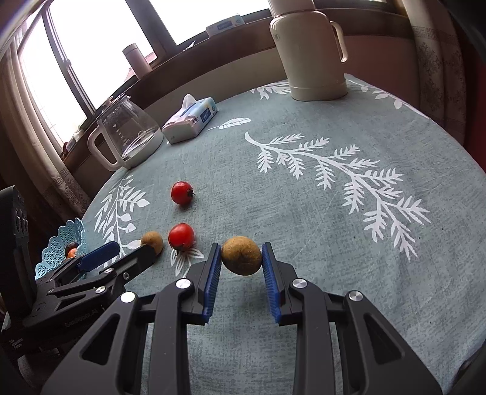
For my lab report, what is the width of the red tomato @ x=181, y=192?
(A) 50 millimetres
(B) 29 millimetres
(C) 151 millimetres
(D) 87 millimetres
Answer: B
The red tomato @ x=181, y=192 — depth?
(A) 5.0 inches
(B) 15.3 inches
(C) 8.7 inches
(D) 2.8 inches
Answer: C
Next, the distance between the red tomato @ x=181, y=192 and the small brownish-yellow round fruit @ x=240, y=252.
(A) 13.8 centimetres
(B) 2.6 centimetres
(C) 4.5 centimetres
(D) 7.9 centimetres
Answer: A
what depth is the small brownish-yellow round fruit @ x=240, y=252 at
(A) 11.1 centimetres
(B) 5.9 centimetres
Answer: A
